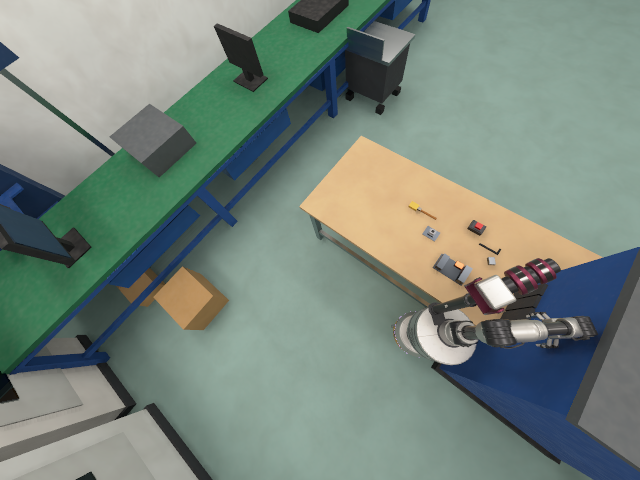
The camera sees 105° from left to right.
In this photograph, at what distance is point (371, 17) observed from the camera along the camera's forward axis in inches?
115.50

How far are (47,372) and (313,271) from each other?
8.158ft

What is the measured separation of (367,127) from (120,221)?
10.073ft

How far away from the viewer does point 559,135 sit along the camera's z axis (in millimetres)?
3010

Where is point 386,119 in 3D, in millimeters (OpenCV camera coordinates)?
(927, -1679, 3403)

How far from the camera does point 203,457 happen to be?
2.229m

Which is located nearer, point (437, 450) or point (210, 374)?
point (437, 450)

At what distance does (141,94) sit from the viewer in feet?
11.344

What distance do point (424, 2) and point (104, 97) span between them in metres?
4.824

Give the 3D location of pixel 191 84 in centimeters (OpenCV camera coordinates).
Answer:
(-205.4, -248.5, 390.3)

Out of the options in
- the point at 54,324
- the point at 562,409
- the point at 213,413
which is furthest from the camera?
the point at 213,413

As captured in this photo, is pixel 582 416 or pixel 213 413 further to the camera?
pixel 213 413

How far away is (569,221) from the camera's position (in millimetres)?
2623

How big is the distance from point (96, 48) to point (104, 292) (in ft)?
9.450

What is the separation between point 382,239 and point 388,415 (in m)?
1.594

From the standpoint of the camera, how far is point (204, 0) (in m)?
3.430

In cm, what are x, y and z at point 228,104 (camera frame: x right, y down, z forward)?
(-98.0, -145.2, 261.7)

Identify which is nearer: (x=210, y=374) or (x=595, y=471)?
(x=595, y=471)

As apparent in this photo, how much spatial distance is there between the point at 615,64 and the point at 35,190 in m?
7.531

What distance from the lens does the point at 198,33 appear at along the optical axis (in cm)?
359.2

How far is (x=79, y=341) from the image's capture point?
2.648m

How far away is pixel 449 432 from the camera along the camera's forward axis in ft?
6.880

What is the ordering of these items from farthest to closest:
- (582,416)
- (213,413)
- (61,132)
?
(61,132) → (213,413) → (582,416)
